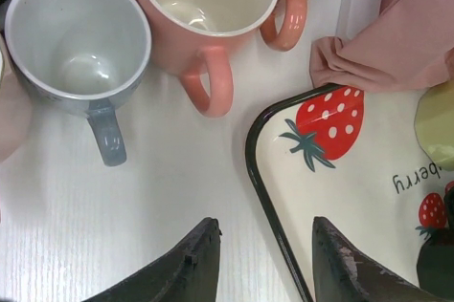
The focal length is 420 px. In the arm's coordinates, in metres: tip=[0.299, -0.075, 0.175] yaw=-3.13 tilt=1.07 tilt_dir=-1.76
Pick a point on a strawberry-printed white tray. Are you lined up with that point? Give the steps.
Strawberry-printed white tray: at (340, 165)
Spot straight below the gripper: (193, 233)
Error right in the image ≈ 0.122 m
Error up in the image ≈ 0.056 m
Image right, in the arm's axes = (cos(yaw), sin(yaw)) = (cos(-3.13), sin(-3.13)) = (-1.000, -0.012)
Image up, in the arm's axes = (-sin(yaw), cos(yaw)) = (0.012, -1.000)
Move = error right × image right + error up × image up = 0.122 × (-1.000, -0.012) + 0.056 × (0.012, -1.000) = (-0.121, -0.057) m
Target = tip + move = (0.299, -0.075) + (-0.121, -0.057) = (0.178, -0.132) m
Distance to move = √((-0.121)² + (-0.057)²) = 0.134 m
Lined up (within 0.02 m)? 0.134 ≥ 0.02, so no
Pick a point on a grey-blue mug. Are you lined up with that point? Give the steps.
Grey-blue mug: at (76, 24)
Spot straight below the gripper: (193, 233)
Error right in the image ≈ -0.081 m
Error up in the image ≈ 0.125 m
Image right, in the arm's axes = (cos(yaw), sin(yaw)) = (cos(-3.13), sin(-3.13)) = (-1.000, -0.012)
Image up, in the arm's axes = (-sin(yaw), cos(yaw)) = (0.012, -1.000)
Move = error right × image right + error up × image up = -0.081 × (-1.000, -0.012) + 0.125 × (0.012, -1.000) = (0.083, -0.124) m
Target = tip + move = (0.299, -0.075) + (0.083, -0.124) = (0.382, -0.199) m
Distance to move = √(0.083² + (-0.124)²) = 0.149 m
Lined up (within 0.02 m)? 0.149 ≥ 0.02, so no
